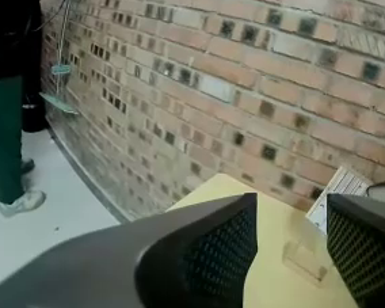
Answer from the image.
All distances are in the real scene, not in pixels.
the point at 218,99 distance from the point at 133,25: 0.51 meters.
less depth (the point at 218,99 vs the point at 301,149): The point at 301,149.
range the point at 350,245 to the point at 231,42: 0.57 meters.
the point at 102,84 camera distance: 1.05 meters.
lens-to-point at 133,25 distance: 0.78 meters.
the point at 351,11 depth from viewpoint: 0.28 meters.
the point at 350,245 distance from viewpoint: 0.07 meters.
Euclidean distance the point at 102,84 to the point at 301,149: 0.98 meters.
